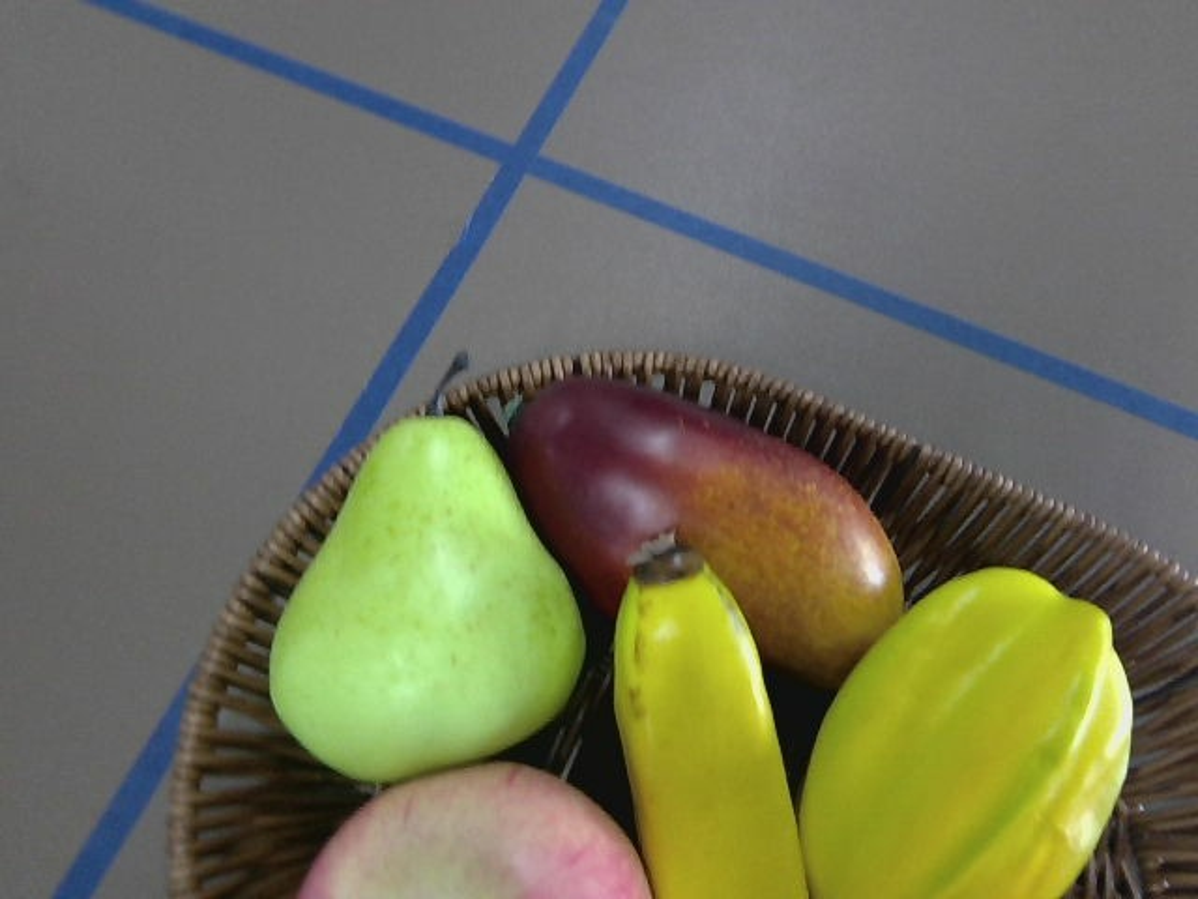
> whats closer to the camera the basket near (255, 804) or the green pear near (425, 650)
green pear
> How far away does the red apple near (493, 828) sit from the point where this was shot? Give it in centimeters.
17.3
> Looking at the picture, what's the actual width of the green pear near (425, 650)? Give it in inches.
2.7
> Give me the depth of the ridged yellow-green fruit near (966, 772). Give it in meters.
0.176
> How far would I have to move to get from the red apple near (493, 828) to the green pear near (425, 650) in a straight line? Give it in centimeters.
3.9
